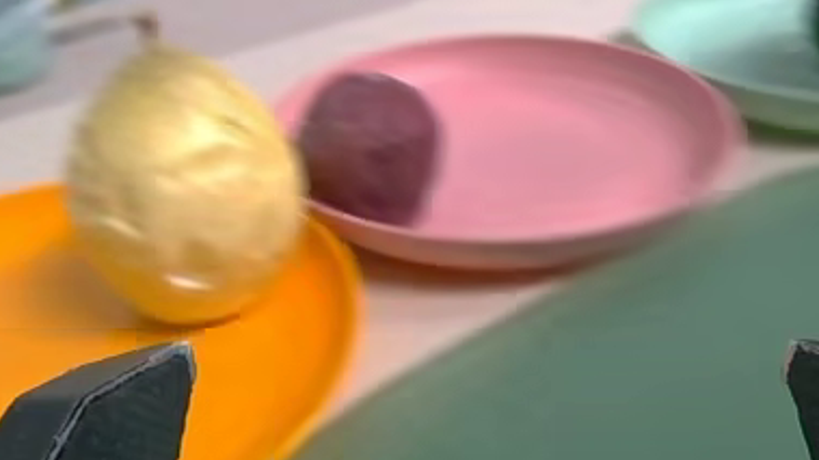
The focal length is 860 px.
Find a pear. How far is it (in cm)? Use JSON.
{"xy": [184, 173], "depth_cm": 23.8}
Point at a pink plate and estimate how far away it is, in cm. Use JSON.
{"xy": [578, 141], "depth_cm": 37.0}
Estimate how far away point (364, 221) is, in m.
0.28
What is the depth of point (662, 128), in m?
0.37
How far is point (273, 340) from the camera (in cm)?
26.3
